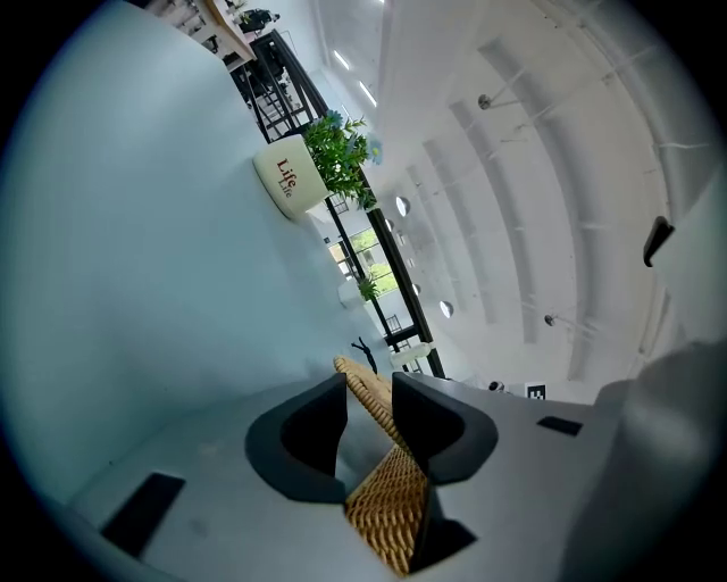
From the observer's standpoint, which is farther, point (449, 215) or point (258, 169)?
point (449, 215)

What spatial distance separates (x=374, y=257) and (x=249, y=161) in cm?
737.0

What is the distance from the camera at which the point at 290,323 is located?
0.154 meters

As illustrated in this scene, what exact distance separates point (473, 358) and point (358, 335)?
5122 millimetres

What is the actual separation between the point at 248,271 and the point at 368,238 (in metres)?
7.520

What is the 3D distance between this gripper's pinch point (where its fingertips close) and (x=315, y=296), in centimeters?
16.0

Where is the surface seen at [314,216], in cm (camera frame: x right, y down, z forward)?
(-182.5, -250.0, 552.9)

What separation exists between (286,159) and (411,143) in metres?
5.051

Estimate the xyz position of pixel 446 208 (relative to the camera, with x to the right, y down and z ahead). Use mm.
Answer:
(2266, -2277, 4349)

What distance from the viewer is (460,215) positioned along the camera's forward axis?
13.094 feet

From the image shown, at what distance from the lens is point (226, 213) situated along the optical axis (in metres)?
0.114

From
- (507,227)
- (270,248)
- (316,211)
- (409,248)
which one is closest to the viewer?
(270,248)

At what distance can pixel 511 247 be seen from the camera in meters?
2.834

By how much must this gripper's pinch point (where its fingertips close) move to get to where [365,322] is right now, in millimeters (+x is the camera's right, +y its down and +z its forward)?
(-14, 56, 440)

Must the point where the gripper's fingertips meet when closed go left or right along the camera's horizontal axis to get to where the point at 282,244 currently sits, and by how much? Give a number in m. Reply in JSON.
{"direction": "left", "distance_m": 0.115}

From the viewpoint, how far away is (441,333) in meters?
5.848

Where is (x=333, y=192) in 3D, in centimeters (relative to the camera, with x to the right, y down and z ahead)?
(-5.5, -15.9, 25.9)

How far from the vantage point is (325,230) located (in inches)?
284.51

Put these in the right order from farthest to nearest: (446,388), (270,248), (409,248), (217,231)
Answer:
1. (409,248)
2. (270,248)
3. (217,231)
4. (446,388)

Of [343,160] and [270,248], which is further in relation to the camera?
[343,160]

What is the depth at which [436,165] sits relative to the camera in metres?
3.770

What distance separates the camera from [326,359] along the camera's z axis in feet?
0.626

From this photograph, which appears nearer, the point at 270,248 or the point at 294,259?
the point at 270,248

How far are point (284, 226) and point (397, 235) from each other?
24.209ft

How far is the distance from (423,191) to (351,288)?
5.833 metres

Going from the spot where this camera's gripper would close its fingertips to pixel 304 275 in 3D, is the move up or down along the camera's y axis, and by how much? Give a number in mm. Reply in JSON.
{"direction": "up", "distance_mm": 72}

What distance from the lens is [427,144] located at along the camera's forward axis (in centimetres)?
359.9
